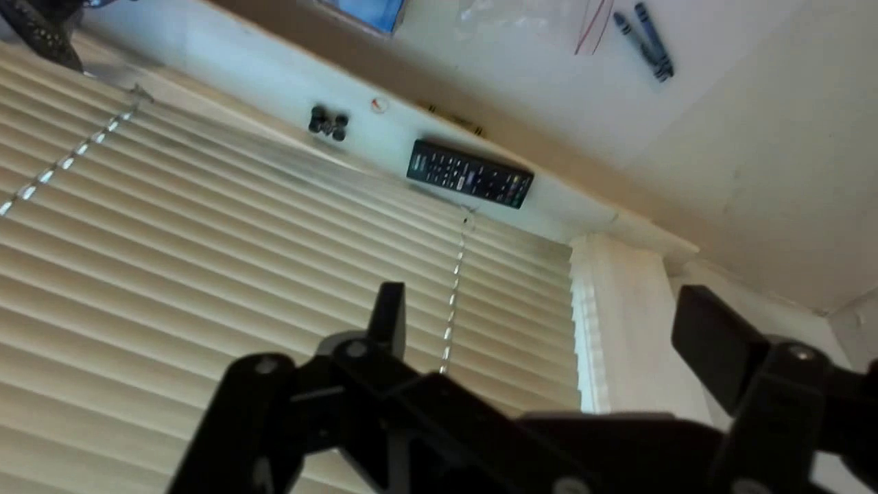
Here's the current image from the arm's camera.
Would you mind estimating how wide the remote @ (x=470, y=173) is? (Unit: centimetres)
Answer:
4.2 cm
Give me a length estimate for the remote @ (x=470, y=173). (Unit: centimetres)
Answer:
13.0 cm
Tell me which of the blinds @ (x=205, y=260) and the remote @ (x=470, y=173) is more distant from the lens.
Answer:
the remote
